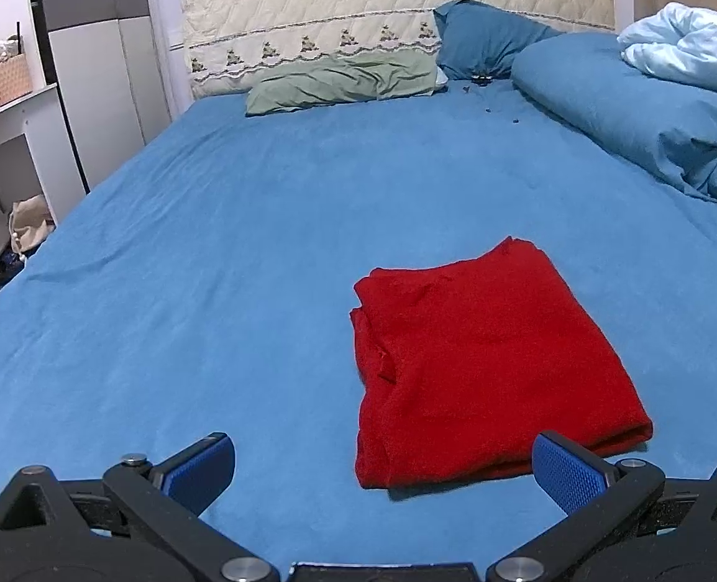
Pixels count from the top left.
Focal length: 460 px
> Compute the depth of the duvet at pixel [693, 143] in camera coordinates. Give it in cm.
roughly 58.8 cm
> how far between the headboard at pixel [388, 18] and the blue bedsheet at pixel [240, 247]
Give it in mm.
roughly 1425 mm
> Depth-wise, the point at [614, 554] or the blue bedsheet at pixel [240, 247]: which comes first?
the point at [614, 554]
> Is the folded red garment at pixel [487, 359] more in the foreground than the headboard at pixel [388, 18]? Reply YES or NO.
YES
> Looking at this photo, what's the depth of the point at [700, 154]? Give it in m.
roughly 0.595 m
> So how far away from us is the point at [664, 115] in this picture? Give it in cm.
roughly 62.2 cm
